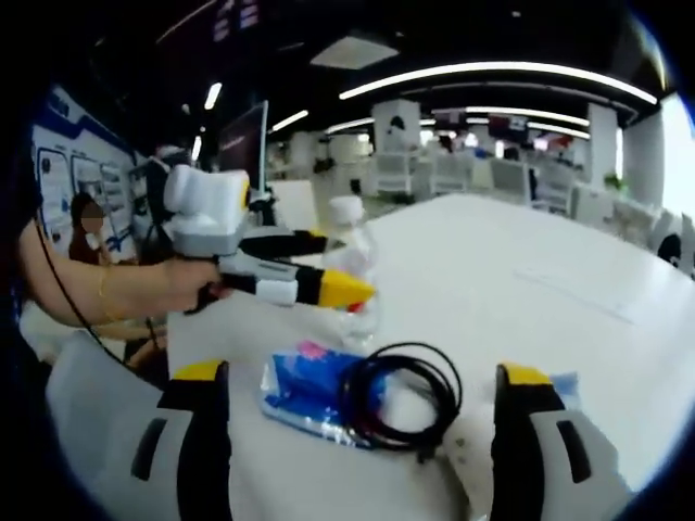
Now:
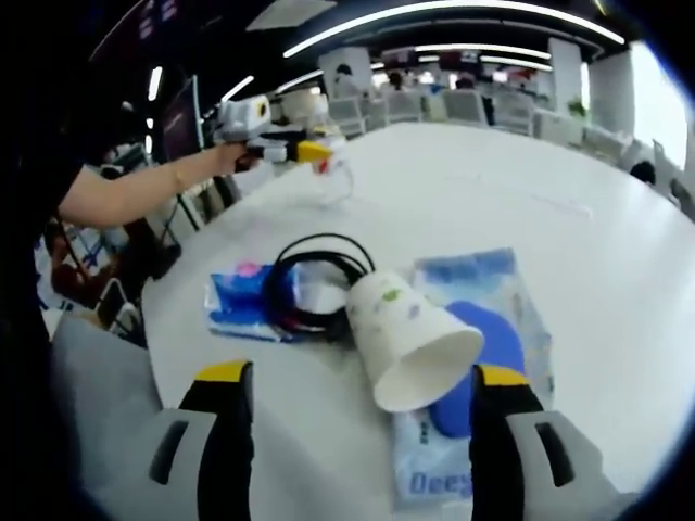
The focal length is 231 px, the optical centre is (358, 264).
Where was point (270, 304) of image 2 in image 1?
[353, 411]
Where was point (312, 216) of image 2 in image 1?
[380, 298]
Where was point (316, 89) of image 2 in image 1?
[364, 136]
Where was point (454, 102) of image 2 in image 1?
[502, 173]
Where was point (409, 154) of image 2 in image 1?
[472, 237]
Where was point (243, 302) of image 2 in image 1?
[308, 392]
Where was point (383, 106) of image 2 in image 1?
[431, 167]
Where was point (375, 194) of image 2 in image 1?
[446, 285]
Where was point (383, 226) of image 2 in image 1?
[459, 328]
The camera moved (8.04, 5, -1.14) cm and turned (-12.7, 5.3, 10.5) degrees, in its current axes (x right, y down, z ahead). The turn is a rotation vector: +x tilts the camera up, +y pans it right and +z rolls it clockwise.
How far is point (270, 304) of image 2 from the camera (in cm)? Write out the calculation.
Same point in image 1: (353, 411)
Lens distortion: too large to triangulate
Estimated depth ≈ 20.6 cm
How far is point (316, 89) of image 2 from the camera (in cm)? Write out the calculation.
Same point in image 1: (364, 136)
Lens distortion: too large to triangulate
Estimated depth ≈ 399.5 cm
